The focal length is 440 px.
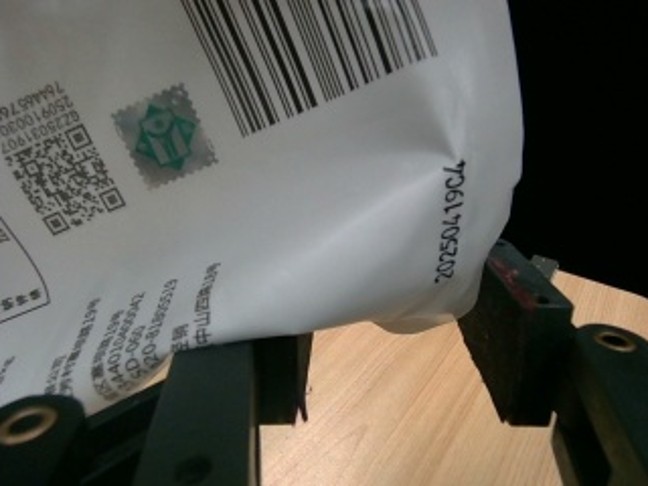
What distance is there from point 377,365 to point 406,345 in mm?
28

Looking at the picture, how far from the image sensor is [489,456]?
0.216 meters

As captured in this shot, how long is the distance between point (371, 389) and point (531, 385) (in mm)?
191

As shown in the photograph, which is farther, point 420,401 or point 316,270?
point 420,401

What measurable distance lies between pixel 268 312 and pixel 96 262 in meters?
0.055

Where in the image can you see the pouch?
[219,173]

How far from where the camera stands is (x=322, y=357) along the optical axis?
279 mm

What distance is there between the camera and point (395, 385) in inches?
10.13

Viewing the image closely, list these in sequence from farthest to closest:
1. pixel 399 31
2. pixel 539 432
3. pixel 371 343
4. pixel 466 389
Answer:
pixel 371 343, pixel 466 389, pixel 539 432, pixel 399 31

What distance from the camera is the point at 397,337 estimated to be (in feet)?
0.965

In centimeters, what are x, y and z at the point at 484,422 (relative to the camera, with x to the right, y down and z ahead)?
(8.8, 9.8, 23.4)

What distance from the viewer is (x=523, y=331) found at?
0.236 feet

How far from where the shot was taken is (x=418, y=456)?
21.8 centimetres

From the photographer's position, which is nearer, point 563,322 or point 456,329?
point 563,322

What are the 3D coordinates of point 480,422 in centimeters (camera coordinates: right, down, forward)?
(8.6, 9.8, 23.4)

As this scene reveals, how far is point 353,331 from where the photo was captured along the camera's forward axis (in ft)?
0.984

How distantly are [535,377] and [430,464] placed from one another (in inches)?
6.47

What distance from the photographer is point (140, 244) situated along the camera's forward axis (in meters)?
0.086
